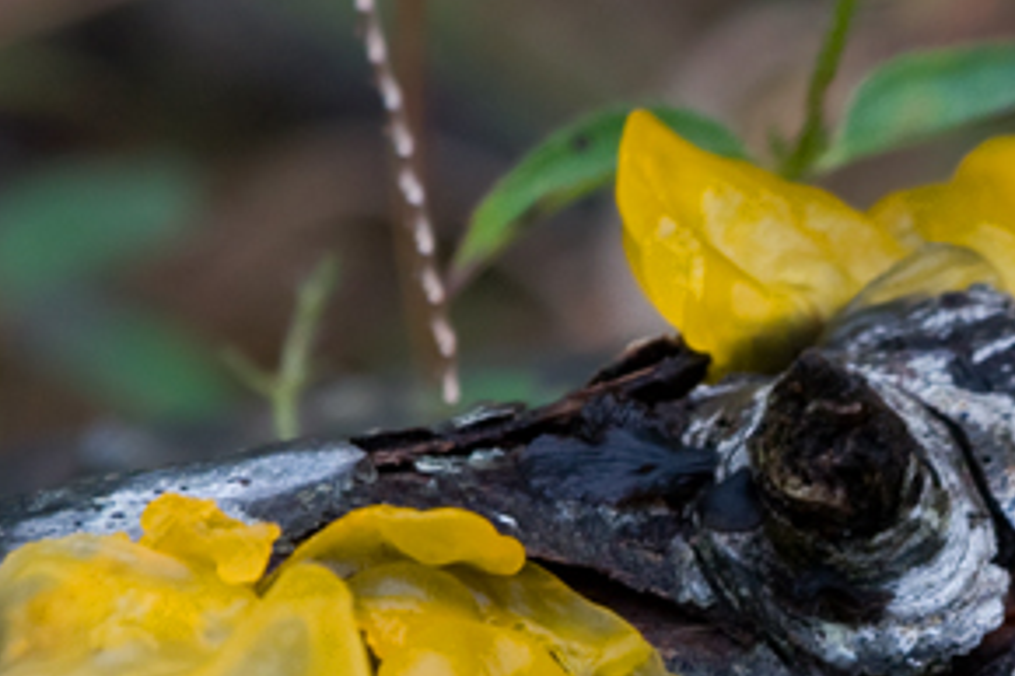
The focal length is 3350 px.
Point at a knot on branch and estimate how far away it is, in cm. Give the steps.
Location: (859, 527)
Edge pixels: (785, 373), (932, 663)
Size in pixels = √((932 − 785)² + (663 − 373)²) = 325 px
True size ≈ 1.4 cm
Depth = focal length × true size / size in pixels = 3350 × 1.4 / 325 = 14.4 cm
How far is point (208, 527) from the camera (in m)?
0.144
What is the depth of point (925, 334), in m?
0.159
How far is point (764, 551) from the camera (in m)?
0.148
